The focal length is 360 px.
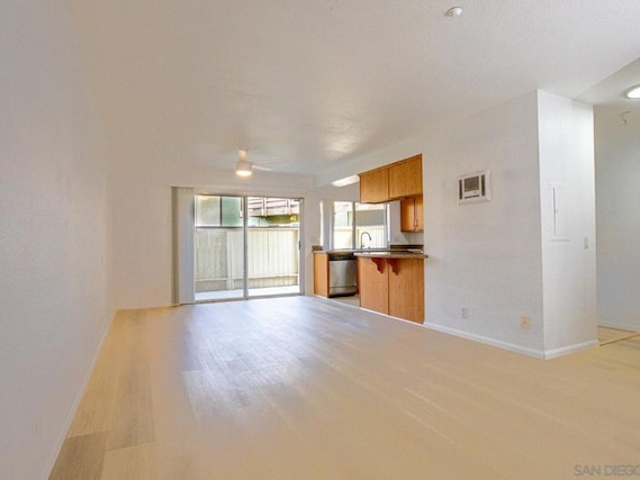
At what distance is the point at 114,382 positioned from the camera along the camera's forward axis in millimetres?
2686

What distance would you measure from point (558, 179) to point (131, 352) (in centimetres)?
438

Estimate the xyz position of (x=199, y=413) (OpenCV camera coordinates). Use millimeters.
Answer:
(-732, 1054, 2179)

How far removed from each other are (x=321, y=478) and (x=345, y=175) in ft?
17.0

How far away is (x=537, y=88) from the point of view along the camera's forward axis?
3.16 meters

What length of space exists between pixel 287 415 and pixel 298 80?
2.53 m

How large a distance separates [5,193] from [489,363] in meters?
3.29

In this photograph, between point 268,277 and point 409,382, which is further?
point 268,277

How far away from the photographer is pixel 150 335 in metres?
4.13

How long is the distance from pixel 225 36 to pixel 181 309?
453cm

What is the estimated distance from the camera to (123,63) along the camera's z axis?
2.65m

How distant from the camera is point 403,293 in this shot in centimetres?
485

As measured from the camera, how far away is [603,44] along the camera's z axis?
2503 mm

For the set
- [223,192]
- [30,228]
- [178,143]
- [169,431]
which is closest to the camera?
[30,228]

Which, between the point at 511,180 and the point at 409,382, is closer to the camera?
the point at 409,382

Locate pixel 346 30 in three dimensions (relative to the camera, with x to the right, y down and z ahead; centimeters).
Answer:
(17, -134, 230)

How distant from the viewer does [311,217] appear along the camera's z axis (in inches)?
288

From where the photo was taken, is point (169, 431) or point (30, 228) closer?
point (30, 228)

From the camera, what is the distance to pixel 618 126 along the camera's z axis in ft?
13.7

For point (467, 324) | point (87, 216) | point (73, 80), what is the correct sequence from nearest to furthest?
point (73, 80)
point (87, 216)
point (467, 324)

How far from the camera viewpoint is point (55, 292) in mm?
1898

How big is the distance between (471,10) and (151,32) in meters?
1.97

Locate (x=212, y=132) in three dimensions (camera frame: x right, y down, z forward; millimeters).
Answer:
(-1300, -1299, 4311)
